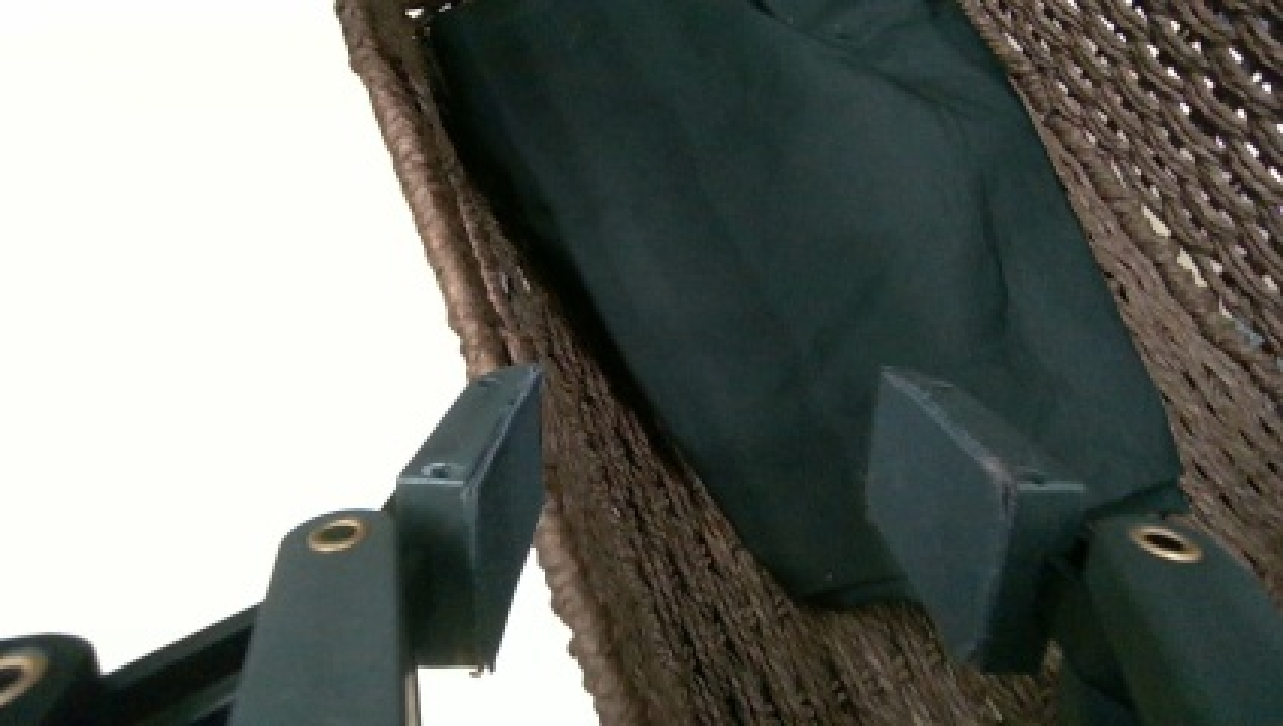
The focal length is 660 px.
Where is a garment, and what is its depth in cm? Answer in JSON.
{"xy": [761, 167], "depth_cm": 22.6}
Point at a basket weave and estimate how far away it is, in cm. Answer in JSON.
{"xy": [1142, 74], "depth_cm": 24.5}
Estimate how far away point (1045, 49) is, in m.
0.284
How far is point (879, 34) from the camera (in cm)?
27.1
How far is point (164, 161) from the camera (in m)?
0.319
